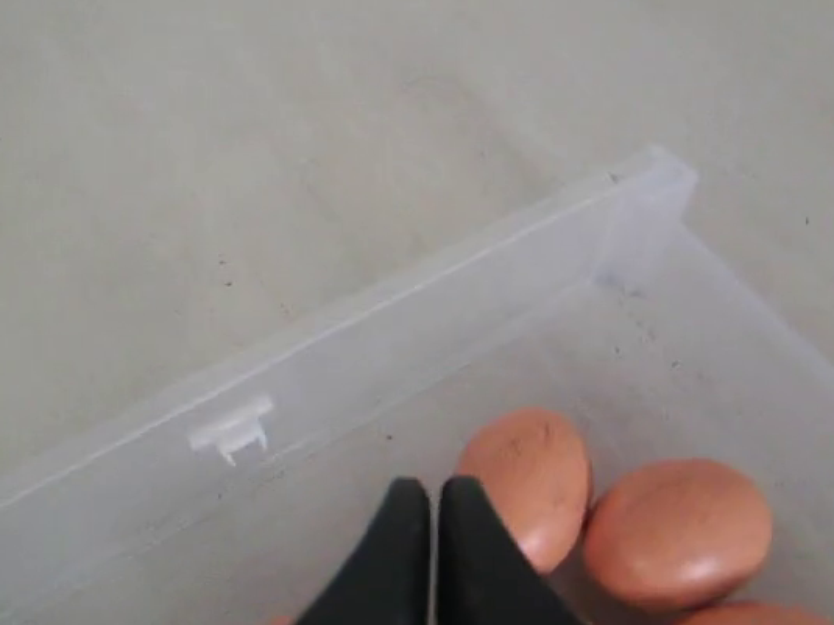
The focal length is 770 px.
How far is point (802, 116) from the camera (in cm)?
39.4
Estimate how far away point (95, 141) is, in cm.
38.0
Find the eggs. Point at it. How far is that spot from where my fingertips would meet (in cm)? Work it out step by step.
Where the fingertips would meet: pixel (436, 531), depth ≈ 12.0 cm
Eggs: pixel (677, 530), depth ≈ 22.5 cm
Ahead = object depth − fingertip depth = 22.5 − 12.0 = 10.5 cm
Right of the fingertips ≈ 7.0 cm
Down from the fingertips ≈ 2.7 cm
Straight-line distance = √(ahead² + right² + down²) = √(10.5² + 7.0² + 2.7²) = 12.9 cm
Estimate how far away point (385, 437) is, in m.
0.29
